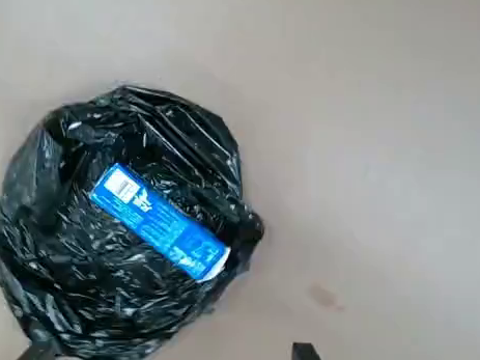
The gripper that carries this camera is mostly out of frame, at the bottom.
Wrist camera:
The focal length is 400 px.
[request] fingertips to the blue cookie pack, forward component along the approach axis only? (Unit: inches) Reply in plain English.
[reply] Approx. 13.2 inches.
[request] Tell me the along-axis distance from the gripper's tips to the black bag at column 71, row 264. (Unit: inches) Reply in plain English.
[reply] Around 15.7 inches forward.
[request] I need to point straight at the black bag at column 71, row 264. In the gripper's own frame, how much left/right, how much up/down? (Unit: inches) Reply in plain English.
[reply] Move the gripper 6.9 inches to the left and 2.5 inches down.
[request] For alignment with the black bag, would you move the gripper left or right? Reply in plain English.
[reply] Left for the black bag.
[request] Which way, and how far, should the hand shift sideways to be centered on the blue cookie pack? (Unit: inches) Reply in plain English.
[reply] Roughly 1.5 inches to the left.
